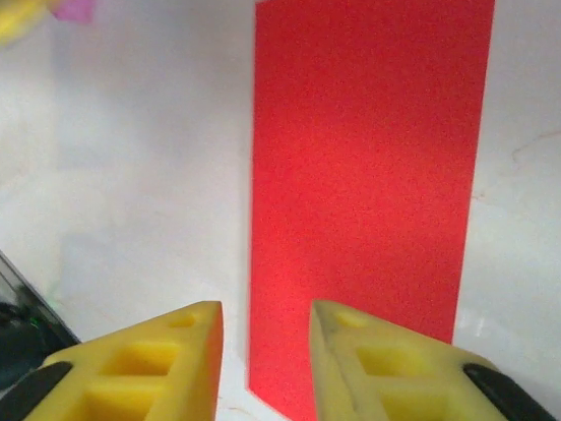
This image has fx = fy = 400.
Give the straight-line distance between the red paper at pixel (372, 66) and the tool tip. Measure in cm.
That's about 10.3 cm.
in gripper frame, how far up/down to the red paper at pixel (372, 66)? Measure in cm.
The gripper should go 4.2 cm up.
